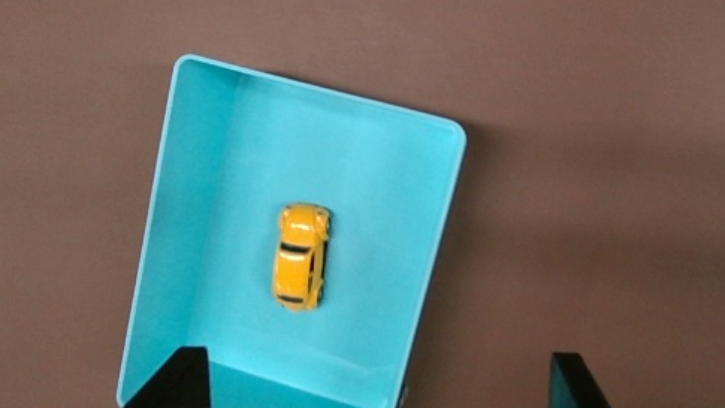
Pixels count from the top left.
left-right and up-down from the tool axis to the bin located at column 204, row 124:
left by 18.4 cm, up by 6.8 cm
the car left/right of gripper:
left
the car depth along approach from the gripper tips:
37.0 cm
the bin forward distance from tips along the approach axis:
36.9 cm
